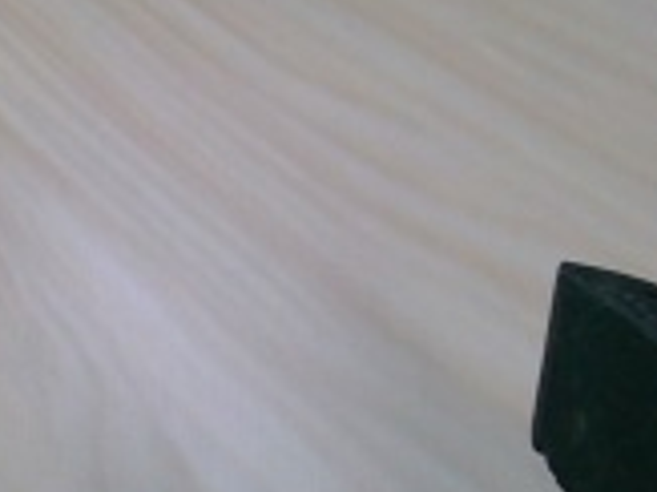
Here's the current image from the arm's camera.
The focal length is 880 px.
I want to know how far the spot at pixel (526, 421) is from the camera. (in centimeters) Digits only.
Answer:
20.2
In terms of distance to the camera, which is greater: the spot at pixel (574, 409) or the spot at pixel (513, 42)?
Answer:
spot at pixel (513, 42)
Estimate how far from the lens the spot at pixel (74, 123) is. (in centimeters) Digits only.
Answer:
23.8
In this picture, how far from the camera is the spot at pixel (356, 163) (centimeters)? Digits only.
Answer:
24.3
how far the spot at pixel (574, 409) from the spot at pixel (566, 118)
(in centimeters) Digits only.
Answer:
18.0
What distance is the spot at pixel (566, 118) from the camera at (centimeters)? Digits only.
Answer:
26.6
How far is the spot at pixel (94, 131) from where the picture was taken (centimeters)? Digits only.
Answer:
23.7
